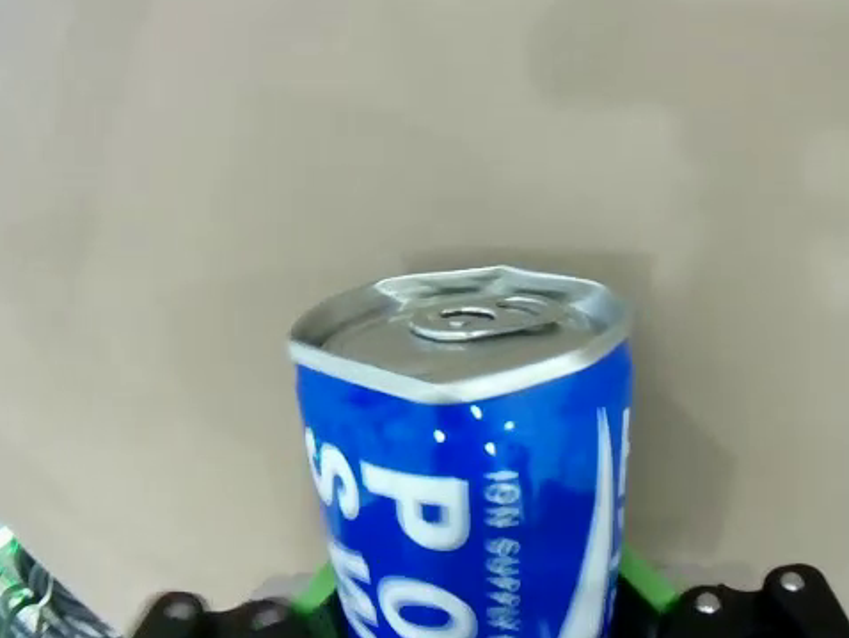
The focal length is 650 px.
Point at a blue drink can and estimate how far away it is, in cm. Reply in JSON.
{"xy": [466, 395], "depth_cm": 7.3}
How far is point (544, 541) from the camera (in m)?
0.080
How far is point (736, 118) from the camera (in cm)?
10.3
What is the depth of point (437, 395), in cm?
7.4
